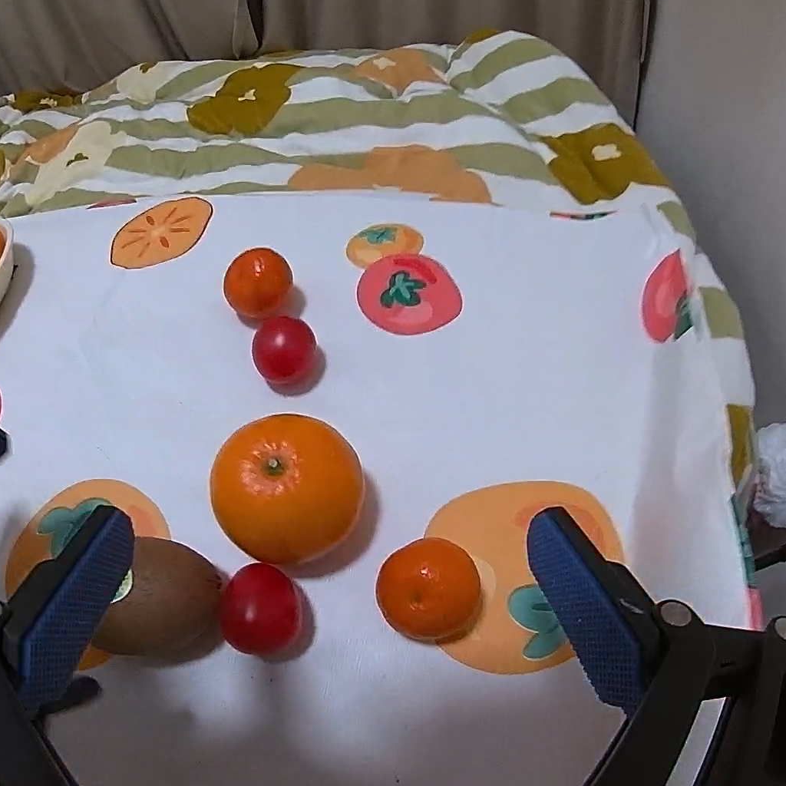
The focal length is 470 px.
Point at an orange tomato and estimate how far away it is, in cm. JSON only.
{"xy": [257, 281], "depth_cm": 23.8}
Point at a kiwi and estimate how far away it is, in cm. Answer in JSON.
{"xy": [160, 609], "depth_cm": 14.1}
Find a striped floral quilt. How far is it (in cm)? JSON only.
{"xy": [325, 122], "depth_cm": 71.2}
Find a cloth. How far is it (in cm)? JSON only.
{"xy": [477, 391], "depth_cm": 21.5}
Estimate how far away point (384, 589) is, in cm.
14.9
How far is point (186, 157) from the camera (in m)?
0.767
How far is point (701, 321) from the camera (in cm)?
16.6
